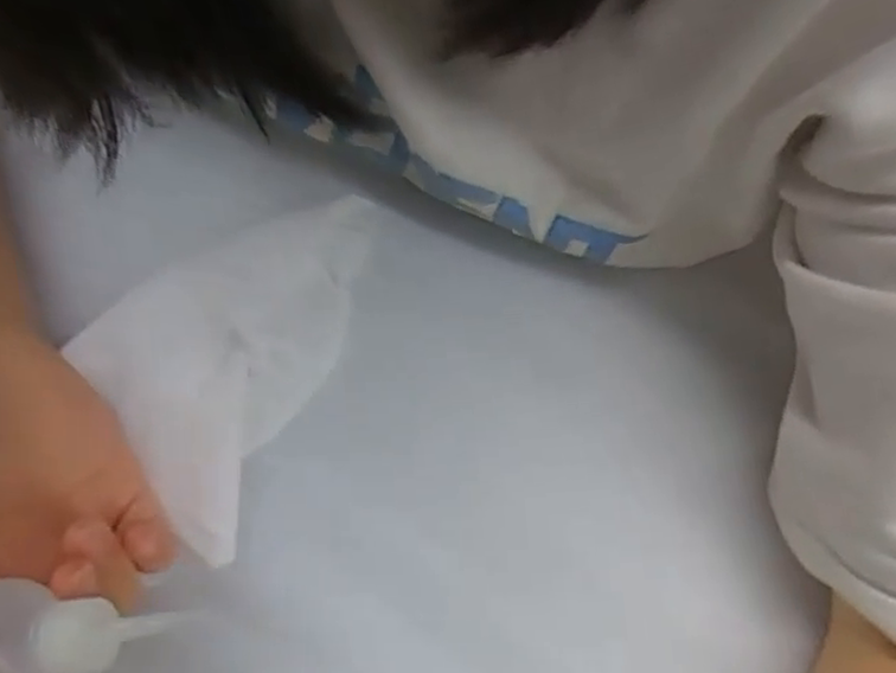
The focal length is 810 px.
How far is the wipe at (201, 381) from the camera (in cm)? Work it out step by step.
Edge pixels: (91, 384), (374, 204)
True size ≈ 12.6 cm
Size in pixels = sqrt((374 - 91)^2 + (384 - 204)^2) = 335 px
Distance = focal length * true size / size in pixels = 810 * 12.6 / 335 = 30.5 cm
